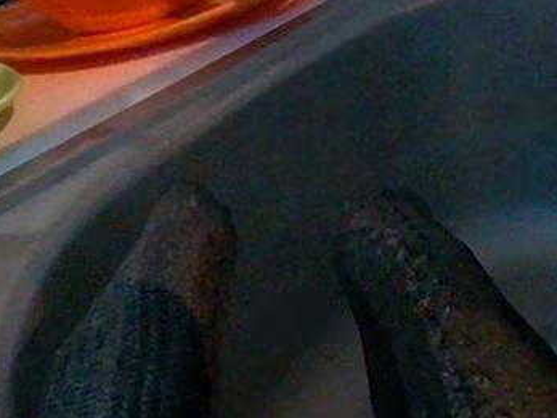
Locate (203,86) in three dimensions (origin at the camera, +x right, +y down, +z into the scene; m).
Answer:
(-0.033, -0.054, 0.278)

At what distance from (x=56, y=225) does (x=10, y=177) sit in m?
0.043

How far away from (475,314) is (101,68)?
283 mm

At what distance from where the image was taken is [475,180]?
0.358 meters

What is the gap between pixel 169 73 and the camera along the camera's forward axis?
30.1cm

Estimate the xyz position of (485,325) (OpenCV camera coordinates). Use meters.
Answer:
(0.021, 0.012, 0.067)

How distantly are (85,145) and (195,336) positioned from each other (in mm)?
193

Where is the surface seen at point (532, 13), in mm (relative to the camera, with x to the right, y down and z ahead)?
(129, -100, 324)

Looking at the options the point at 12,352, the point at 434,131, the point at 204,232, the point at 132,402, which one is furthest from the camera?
the point at 434,131

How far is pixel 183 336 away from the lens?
68mm

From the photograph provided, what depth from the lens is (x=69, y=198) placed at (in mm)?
217

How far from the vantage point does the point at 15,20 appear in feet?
1.303

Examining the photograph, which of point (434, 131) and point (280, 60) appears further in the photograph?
point (434, 131)

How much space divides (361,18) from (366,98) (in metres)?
0.044

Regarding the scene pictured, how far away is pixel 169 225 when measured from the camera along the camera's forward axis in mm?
84

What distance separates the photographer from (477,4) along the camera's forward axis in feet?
1.072

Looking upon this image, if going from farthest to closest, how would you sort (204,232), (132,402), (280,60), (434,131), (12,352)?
(434,131) > (280,60) > (12,352) > (204,232) > (132,402)

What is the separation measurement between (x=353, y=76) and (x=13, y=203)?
6.55 inches

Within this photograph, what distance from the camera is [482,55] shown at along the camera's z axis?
33.1 centimetres

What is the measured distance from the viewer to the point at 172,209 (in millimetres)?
88

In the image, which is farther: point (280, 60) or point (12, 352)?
point (280, 60)

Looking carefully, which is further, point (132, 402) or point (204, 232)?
point (204, 232)

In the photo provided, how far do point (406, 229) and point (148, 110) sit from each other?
199mm
